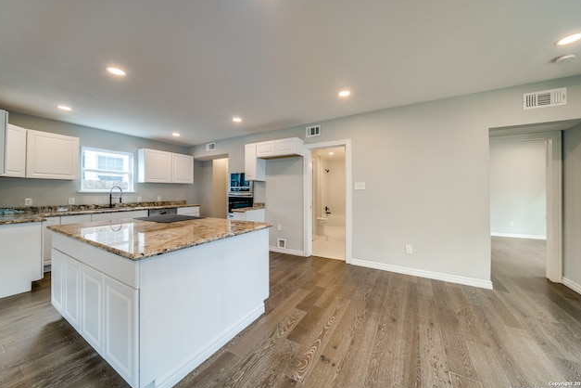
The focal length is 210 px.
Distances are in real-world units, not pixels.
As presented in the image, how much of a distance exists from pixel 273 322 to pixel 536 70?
3747mm

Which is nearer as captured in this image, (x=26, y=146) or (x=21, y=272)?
(x=21, y=272)

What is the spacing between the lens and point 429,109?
2962 mm

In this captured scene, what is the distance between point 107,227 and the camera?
1952 millimetres

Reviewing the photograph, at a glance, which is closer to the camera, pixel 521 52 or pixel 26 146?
pixel 521 52

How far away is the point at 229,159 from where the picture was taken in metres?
4.95

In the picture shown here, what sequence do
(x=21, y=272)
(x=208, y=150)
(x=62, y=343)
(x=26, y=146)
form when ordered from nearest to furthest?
(x=62, y=343) < (x=21, y=272) < (x=26, y=146) < (x=208, y=150)

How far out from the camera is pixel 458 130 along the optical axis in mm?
2807

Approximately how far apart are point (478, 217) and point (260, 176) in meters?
3.57

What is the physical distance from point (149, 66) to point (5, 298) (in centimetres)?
314

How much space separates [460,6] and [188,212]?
558cm

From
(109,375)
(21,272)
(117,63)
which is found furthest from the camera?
(21,272)

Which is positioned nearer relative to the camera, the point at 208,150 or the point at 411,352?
the point at 411,352

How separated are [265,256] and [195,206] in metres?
3.90

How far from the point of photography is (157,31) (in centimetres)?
167

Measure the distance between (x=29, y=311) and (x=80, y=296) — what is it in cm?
118

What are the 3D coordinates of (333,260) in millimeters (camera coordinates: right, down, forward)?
(772, 1203, 3753)

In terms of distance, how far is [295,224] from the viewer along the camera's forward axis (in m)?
4.10

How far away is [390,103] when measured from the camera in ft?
9.97

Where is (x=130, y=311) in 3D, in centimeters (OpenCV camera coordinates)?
(-93, 68, 120)

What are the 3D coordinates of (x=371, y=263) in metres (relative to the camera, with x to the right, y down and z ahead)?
(1.31, 1.12, 3.36)

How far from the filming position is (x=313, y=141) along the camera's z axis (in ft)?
12.7

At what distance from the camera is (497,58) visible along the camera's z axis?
2.00 meters
